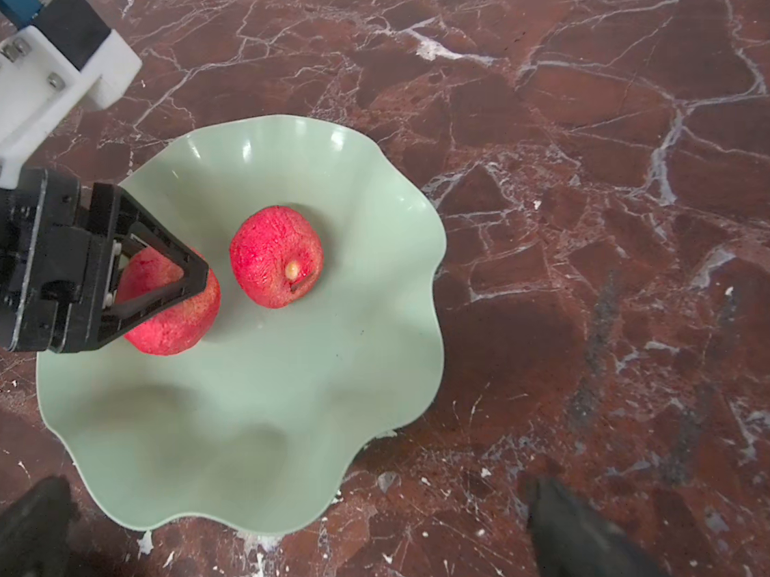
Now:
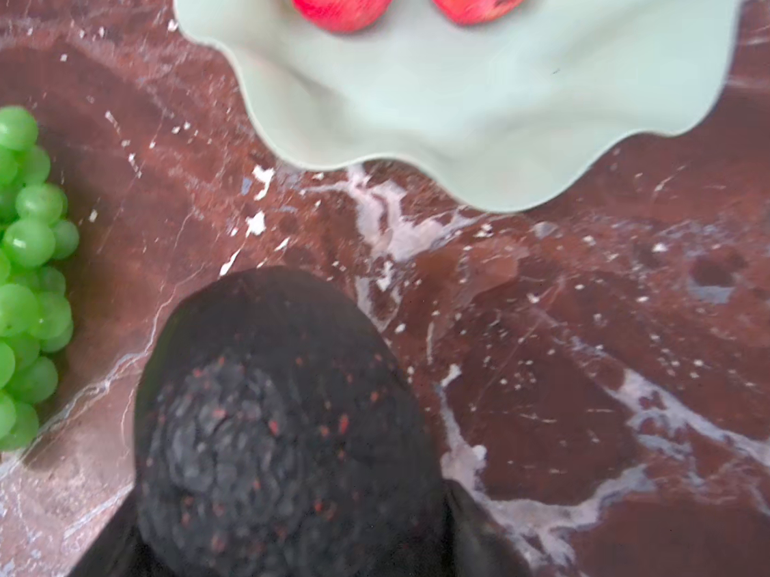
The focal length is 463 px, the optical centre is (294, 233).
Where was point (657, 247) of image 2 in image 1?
[483, 472]
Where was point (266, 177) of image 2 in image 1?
hidden
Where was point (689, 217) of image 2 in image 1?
[503, 433]
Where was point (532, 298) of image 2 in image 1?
[386, 559]
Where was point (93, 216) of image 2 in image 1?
hidden
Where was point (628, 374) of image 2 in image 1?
out of view
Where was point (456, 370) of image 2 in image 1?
out of view
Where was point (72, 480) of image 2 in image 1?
out of view
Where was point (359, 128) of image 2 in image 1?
[216, 428]
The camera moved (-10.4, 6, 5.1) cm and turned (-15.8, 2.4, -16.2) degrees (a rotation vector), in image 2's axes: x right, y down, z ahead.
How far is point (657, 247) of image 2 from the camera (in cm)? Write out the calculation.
In image 1: (483, 472)
Lens distortion: small, but non-square pixels can throw off triangulation
Depth ≈ 20.7 cm
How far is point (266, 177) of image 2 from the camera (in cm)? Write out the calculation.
In image 1: hidden, so can't triangulate
Depth ≈ 23.3 cm
